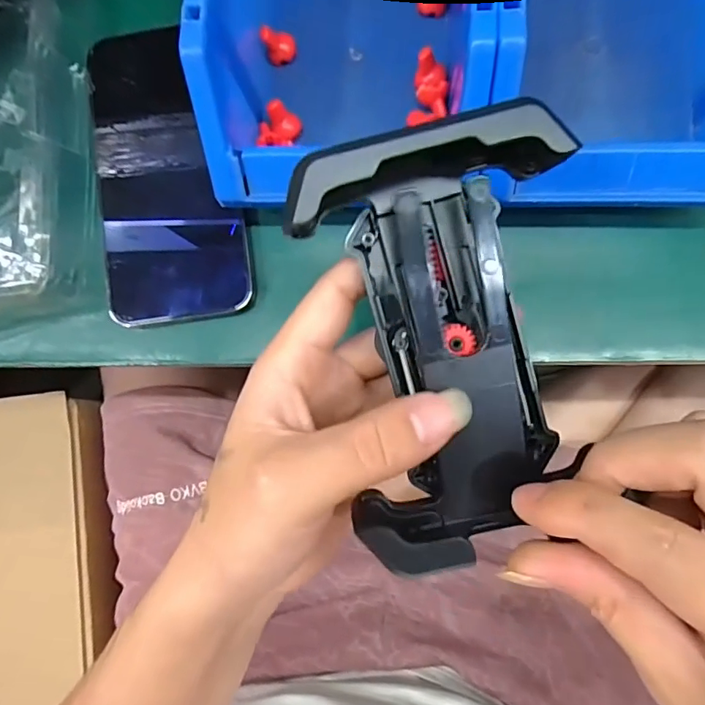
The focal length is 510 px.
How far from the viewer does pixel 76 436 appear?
450 mm

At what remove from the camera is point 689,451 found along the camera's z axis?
0.128m

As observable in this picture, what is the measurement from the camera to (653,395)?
431 mm

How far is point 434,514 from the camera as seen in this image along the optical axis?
0.175 metres

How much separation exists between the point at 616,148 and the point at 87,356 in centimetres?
27.3

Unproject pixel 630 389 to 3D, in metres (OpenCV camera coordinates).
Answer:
(0.249, 0.033, 0.454)

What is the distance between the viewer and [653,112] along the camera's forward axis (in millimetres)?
247

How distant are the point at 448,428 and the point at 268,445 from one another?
0.185ft

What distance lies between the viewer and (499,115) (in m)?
0.149

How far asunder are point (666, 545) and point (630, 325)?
15.0 cm

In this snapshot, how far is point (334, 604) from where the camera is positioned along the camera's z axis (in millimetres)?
399

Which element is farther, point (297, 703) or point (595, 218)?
point (297, 703)

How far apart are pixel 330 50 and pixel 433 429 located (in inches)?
8.82

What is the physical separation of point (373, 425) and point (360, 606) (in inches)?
11.57

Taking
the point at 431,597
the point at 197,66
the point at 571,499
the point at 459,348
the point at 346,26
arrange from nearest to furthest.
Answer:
the point at 571,499 → the point at 459,348 → the point at 197,66 → the point at 346,26 → the point at 431,597

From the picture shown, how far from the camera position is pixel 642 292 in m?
0.248

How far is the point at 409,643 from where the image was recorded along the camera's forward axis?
1.145 ft

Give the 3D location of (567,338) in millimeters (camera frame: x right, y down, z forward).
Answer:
(105, -7, 247)

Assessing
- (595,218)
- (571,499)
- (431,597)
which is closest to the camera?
(571,499)

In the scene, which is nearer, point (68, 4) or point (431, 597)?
point (68, 4)

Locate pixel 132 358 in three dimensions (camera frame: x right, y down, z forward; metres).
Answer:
(-0.116, 0.003, 0.267)

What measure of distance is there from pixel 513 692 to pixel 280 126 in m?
0.386

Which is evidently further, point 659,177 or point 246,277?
point 246,277
